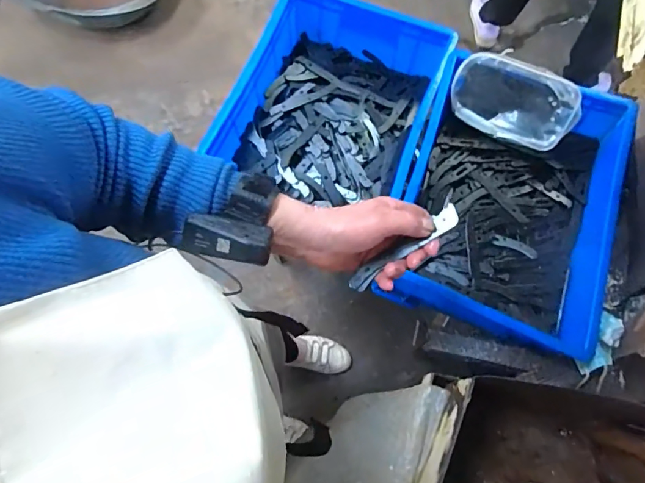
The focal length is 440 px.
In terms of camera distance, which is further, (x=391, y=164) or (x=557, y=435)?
(x=391, y=164)

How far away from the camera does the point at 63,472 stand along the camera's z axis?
19.0 cm

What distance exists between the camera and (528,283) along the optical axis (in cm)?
65.3

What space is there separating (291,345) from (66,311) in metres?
1.105

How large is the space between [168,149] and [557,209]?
1.939 feet

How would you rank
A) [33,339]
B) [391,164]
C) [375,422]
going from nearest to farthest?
[33,339]
[375,422]
[391,164]

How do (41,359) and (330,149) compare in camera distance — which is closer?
(41,359)

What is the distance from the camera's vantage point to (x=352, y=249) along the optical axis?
1.312 ft

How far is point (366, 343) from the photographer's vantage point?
1311 mm

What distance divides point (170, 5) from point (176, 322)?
6.074 ft

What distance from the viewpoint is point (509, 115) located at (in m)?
0.696

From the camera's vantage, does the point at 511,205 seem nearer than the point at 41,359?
No

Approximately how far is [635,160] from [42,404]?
2.411 feet

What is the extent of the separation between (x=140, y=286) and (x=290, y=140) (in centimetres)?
51.3

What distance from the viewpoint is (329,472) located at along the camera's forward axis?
2.002ft

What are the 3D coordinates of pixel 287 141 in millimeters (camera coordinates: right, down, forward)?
(-55, -162, 726)

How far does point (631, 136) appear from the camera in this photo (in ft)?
2.066

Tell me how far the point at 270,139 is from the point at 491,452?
0.574 metres

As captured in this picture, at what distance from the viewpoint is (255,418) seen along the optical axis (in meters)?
0.252

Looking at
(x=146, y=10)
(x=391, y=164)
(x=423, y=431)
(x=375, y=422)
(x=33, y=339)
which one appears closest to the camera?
(x=33, y=339)

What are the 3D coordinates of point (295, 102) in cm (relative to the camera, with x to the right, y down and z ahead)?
(-4.4, -23.4, 75.2)

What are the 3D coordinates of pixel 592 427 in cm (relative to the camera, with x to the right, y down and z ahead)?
(35.1, 24.2, 54.7)

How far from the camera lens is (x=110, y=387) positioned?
0.704 ft
